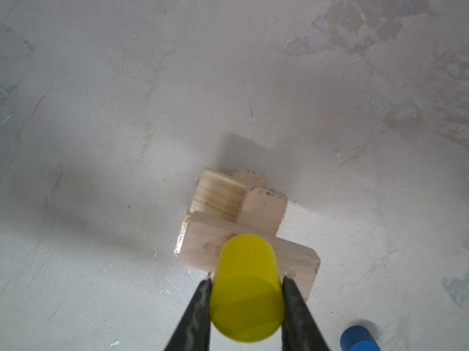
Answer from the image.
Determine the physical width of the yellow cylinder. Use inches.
1.0
